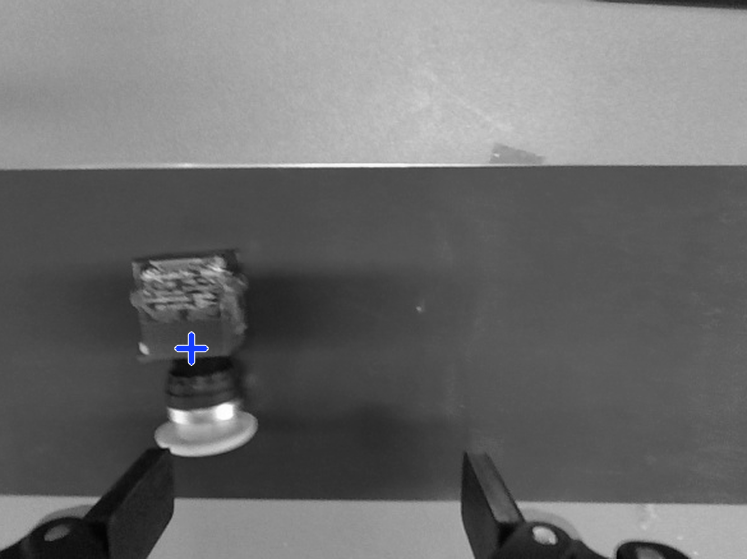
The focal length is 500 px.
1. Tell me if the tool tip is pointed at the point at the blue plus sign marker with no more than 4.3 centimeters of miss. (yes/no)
no
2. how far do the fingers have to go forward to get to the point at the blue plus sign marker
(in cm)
2.7
